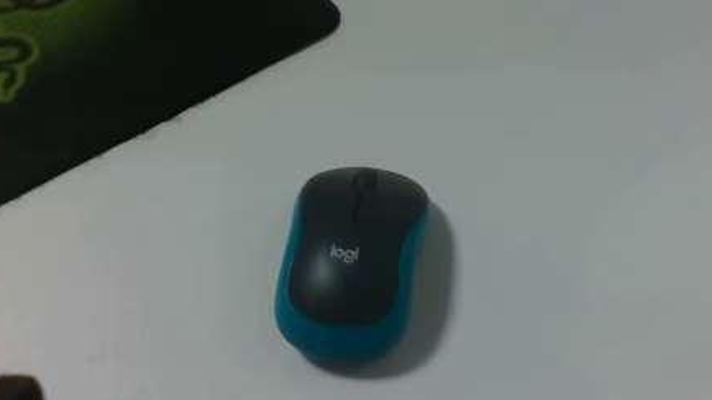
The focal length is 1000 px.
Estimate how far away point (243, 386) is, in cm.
39.7
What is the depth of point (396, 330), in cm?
39.1
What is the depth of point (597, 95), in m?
0.500
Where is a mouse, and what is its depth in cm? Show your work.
Position in the image: (360, 217)
Edges: (286, 251), (412, 278)
Size in the image = sqrt((412 - 286)**2 + (278 - 251)**2) = 129 px
Actual size ~ 5.1 cm
Depth = focal length * actual size / size in the image = 1000 * 5.1 / 129 = 39.5 cm
